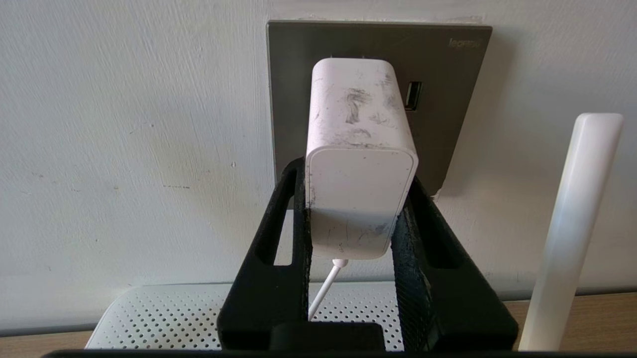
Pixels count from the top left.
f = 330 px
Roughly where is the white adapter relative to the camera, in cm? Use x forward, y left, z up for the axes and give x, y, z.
(8.8, -1.2, 0.6)
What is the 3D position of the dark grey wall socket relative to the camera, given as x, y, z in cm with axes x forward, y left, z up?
(12.9, -4.7, 5.1)
